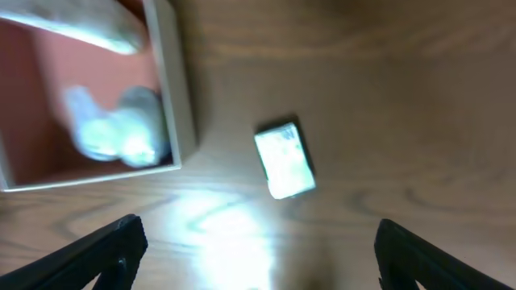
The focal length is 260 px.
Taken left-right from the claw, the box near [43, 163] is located 27.0 centimeters left.
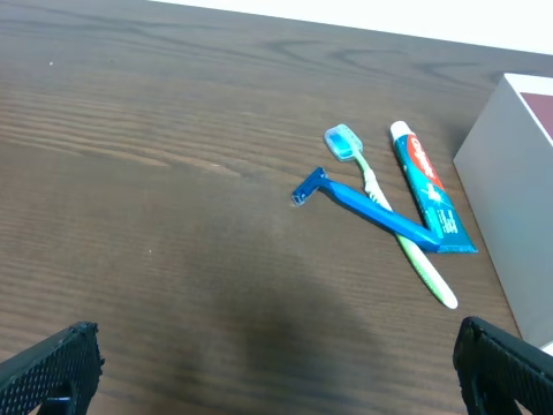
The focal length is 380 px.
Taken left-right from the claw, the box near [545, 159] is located 17.5 centimeters right.
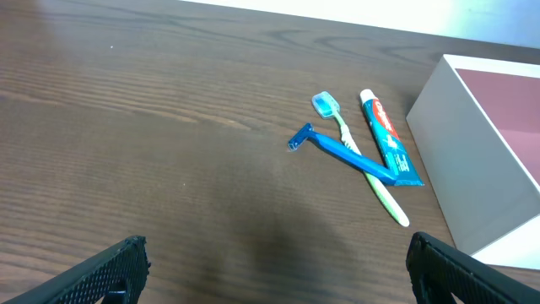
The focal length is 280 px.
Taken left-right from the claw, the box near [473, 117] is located 17.5 centimeters right.
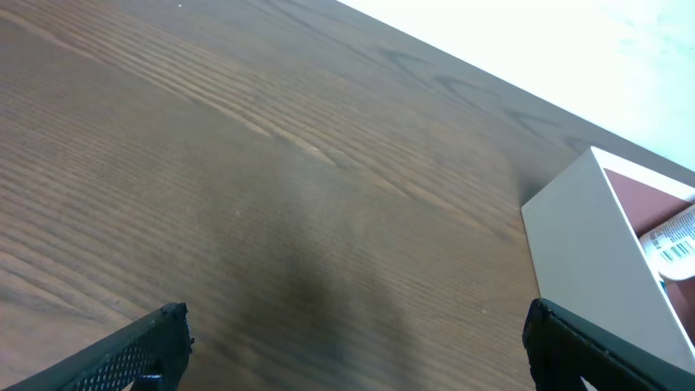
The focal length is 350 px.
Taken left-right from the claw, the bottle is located 28.9 centimeters right.
